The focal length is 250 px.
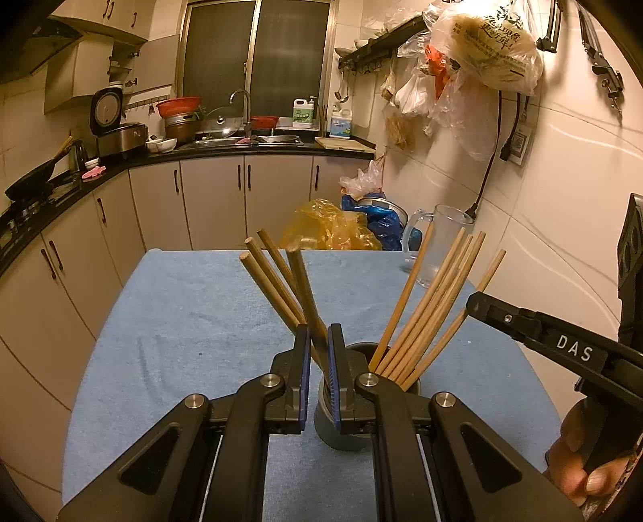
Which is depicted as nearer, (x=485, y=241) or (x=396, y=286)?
(x=396, y=286)

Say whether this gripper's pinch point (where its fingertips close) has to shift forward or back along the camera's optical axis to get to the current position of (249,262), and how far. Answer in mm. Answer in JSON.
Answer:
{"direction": "back", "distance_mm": 27}

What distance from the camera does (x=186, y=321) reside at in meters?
0.32

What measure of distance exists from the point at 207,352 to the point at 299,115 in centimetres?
175.4

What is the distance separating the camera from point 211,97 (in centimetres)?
137.1

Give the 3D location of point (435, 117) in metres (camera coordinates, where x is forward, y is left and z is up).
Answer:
(0.520, -0.309, 0.401)

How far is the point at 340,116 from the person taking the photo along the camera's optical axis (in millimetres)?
1452

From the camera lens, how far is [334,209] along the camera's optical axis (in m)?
0.69

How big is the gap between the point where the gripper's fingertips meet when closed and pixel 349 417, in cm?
6.8

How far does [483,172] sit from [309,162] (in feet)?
3.01

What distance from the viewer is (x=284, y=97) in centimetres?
150.3

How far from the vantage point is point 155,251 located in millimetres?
441

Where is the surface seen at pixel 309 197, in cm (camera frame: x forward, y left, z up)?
(136.2, 5.8, 39.6)

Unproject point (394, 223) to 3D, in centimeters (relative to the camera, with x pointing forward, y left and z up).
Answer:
(84.6, -26.7, 15.8)

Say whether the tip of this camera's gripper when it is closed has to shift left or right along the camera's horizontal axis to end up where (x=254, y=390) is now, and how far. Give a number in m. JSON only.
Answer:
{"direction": "left", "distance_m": 0.021}

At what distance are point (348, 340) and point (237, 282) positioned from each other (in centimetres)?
20.7

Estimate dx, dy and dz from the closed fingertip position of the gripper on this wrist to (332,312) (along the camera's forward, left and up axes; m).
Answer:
(0.244, -0.019, -0.033)

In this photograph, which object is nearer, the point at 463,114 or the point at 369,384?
the point at 369,384

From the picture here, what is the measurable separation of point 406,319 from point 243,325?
0.821ft

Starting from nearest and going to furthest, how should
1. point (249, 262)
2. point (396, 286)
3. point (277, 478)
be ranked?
point (249, 262)
point (277, 478)
point (396, 286)

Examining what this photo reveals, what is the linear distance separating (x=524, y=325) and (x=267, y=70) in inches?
78.43

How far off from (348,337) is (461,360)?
0.594 feet

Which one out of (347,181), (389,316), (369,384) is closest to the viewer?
(369,384)

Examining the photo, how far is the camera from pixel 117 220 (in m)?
0.98

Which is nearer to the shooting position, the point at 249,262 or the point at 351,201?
the point at 249,262

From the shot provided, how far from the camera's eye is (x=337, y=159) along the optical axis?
124.9cm

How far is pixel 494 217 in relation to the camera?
0.52m
